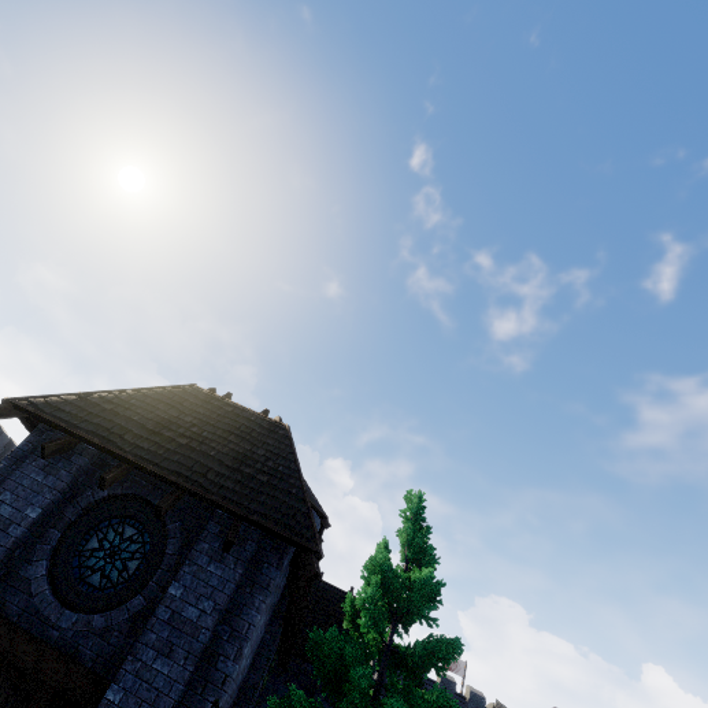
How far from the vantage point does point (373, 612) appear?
10.0 meters

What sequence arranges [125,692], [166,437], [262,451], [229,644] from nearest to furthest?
1. [125,692]
2. [229,644]
3. [166,437]
4. [262,451]

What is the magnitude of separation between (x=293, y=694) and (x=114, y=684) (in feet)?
11.1

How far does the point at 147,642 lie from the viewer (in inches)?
271

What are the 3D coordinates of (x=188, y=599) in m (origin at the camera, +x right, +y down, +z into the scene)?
(-2.82, 4.11, 7.35)

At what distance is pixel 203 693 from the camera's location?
22.3 feet

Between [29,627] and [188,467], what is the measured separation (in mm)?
3396

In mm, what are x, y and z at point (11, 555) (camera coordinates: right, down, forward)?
(-6082, 3557, 7486)

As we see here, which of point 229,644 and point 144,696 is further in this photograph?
point 229,644

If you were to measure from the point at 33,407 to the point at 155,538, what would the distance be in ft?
12.5

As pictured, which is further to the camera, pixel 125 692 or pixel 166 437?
pixel 166 437

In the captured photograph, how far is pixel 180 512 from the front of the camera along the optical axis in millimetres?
8477

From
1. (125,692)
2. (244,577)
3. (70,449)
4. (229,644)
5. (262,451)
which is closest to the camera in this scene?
(125,692)

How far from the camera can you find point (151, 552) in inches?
318

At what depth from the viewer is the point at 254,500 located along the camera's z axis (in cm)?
859

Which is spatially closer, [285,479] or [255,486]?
[255,486]

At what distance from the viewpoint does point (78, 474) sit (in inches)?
333

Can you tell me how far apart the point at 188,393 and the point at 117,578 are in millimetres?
4792

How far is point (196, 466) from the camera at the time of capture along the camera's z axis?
887 cm

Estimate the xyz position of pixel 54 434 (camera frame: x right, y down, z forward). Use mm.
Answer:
(-6209, 1663, 8677)

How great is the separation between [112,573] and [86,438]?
254 centimetres

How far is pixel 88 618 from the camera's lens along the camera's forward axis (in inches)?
281

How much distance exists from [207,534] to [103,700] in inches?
102
